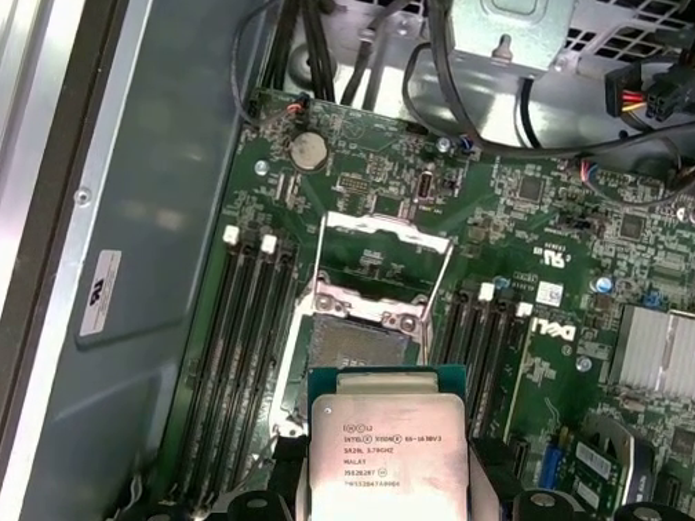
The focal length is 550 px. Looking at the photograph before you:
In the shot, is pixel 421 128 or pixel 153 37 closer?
pixel 153 37

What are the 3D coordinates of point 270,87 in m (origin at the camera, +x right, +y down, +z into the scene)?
(-0.045, -0.101, 0.317)

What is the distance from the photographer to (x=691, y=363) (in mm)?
279

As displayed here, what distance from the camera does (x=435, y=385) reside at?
0.509ft

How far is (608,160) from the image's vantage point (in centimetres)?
30.3

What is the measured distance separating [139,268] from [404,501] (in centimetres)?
13.7

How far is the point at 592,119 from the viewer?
30.8 cm

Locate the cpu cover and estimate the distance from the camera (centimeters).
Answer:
(381, 254), 29.8 centimeters

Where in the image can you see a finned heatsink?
(668, 354)

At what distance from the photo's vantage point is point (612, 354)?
0.293 m

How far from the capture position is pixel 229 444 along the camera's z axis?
0.976ft

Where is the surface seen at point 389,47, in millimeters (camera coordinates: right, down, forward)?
(25, -125, 314)

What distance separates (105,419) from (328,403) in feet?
0.415

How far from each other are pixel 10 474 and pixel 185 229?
0.438 feet

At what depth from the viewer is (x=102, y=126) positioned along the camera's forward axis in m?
0.152

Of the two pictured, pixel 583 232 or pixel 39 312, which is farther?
pixel 583 232

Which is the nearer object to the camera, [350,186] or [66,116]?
[66,116]

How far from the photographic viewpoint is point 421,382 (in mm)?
156

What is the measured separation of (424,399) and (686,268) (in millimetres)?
219
